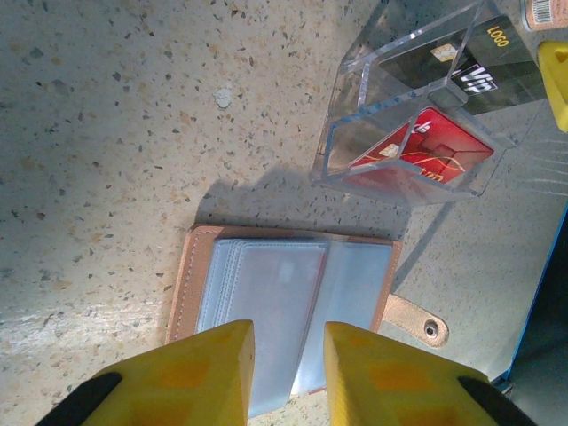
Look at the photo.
Question: Out of the spot at (307,311) and the spot at (130,279), which one is the farther away?
Answer: The spot at (307,311) is more distant.

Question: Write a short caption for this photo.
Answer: A yellow gripper reaches over an open card wallet beside a clear holder with cards on a speckled surface.

Question: What's farther from the viewpoint: the spot at (14,99) or the snap strap near (417,321)?
Answer: The snap strap near (417,321), I'd say.

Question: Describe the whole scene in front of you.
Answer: Your yellow gripper fingers are above an open tan card wallet with translucent plastic sleeves, lying on a pale speckled surface. Near the top right is a clear plastic holder with a red card and a black card in it. Part of another yellow object and an item with a barcode show at the right edge.

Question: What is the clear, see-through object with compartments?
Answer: A plastic card holder

